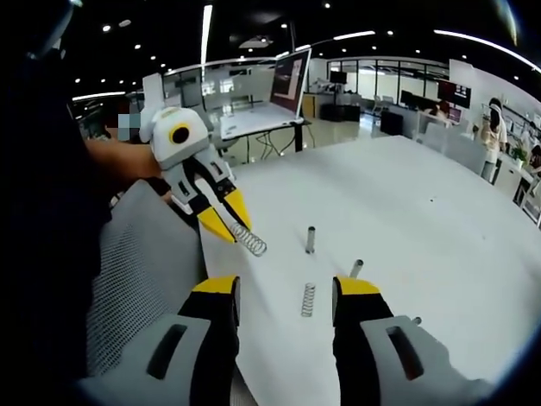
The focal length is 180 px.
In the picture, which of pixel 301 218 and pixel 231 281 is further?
pixel 301 218

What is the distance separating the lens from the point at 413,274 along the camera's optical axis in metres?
0.231

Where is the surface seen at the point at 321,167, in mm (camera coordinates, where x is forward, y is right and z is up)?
(586, 170, 120)

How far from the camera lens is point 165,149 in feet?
0.600

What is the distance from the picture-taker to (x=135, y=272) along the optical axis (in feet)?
0.571

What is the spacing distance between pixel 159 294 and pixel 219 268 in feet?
0.416

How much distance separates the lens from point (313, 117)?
15.542 feet

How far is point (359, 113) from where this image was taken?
4.284 meters

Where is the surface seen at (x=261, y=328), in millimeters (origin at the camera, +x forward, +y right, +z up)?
(210, -14, -175)

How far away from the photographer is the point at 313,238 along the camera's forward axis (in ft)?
0.959

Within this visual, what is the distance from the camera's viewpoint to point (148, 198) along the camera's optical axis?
27.1 cm

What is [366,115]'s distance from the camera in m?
4.401

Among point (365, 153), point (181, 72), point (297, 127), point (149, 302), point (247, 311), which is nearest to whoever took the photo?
point (149, 302)

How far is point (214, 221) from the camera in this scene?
7.68 inches

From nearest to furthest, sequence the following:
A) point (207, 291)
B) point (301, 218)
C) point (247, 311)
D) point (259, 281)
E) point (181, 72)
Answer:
point (207, 291), point (247, 311), point (259, 281), point (301, 218), point (181, 72)

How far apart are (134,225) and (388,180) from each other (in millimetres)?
648

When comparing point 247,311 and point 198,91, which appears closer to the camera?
point 247,311

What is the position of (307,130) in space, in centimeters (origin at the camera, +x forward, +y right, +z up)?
(363.9, 78.5, 154.4)

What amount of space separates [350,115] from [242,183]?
16.607 ft

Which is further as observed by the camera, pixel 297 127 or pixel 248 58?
pixel 248 58

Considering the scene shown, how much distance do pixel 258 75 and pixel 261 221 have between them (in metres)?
5.336

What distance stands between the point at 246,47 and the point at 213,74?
130.5cm

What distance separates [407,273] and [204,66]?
5.886 meters
